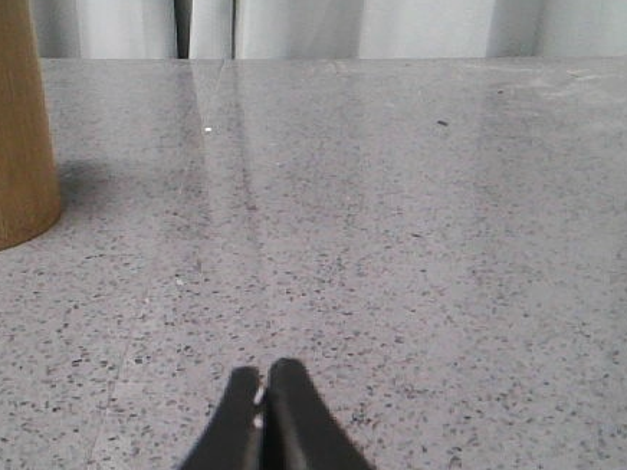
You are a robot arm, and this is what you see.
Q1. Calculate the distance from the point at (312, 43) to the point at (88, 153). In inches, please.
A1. About 12.0 inches

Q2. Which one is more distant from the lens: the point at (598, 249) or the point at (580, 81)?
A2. The point at (580, 81)

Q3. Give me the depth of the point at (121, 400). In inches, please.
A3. About 9.2 inches

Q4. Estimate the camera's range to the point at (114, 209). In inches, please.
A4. About 14.3 inches

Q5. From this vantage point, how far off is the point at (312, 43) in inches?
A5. About 26.5 inches

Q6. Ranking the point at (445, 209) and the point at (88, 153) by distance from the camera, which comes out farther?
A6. The point at (88, 153)

